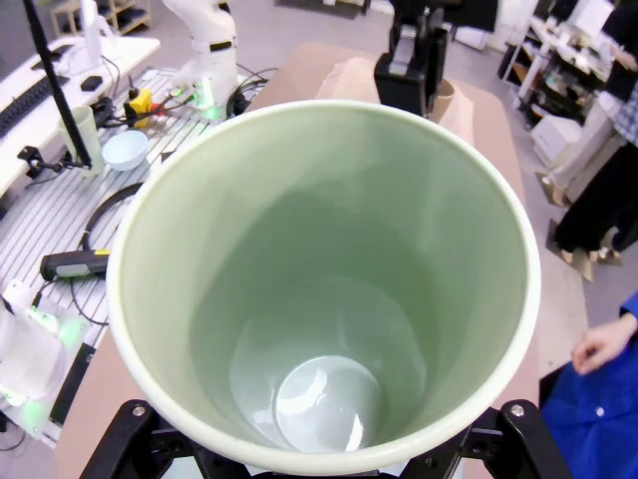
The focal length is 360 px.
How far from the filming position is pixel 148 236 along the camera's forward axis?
9.5 cm

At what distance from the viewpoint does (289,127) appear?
118 mm

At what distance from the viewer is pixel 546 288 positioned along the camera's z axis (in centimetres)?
165.7

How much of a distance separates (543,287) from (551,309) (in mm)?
128

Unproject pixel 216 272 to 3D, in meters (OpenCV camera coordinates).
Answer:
(-0.040, 0.009, 0.130)

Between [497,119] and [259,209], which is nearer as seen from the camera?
[259,209]

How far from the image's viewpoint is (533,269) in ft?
0.247

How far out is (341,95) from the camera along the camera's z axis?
28.75 inches

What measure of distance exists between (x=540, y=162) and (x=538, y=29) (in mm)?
1231

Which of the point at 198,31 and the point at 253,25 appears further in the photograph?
the point at 253,25

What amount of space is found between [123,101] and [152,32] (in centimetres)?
267.8

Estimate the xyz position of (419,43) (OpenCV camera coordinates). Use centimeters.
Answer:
(5.5, -11.7, 18.0)

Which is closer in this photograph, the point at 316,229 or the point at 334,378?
the point at 316,229

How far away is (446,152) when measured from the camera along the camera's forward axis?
0.106m

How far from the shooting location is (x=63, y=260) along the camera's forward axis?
546mm

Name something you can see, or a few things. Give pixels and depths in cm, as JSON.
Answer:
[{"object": "side table", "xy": [60, 214], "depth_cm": 65.5}, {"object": "small pale bowl", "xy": [126, 149], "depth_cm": 72.0}]

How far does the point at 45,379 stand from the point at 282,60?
2.684 m

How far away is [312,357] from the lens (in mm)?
182
